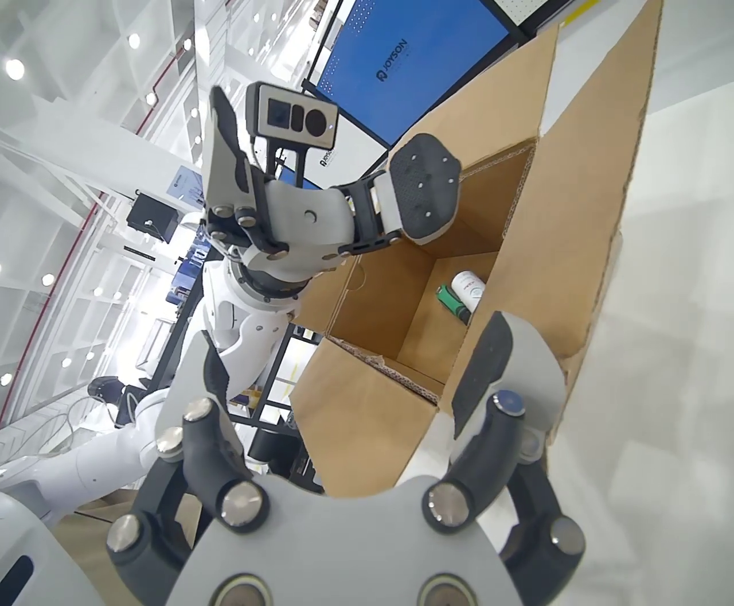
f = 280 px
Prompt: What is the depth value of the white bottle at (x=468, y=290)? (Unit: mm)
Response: approx. 388 millimetres

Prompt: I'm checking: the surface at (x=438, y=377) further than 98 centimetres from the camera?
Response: no

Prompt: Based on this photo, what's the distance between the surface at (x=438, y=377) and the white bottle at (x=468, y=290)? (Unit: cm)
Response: approx. 14.6 centimetres

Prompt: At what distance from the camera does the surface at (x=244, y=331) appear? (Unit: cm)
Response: approx. 27.8 centimetres

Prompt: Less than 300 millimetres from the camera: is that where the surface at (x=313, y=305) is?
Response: no

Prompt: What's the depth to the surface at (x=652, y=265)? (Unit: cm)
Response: approx. 25.4 centimetres

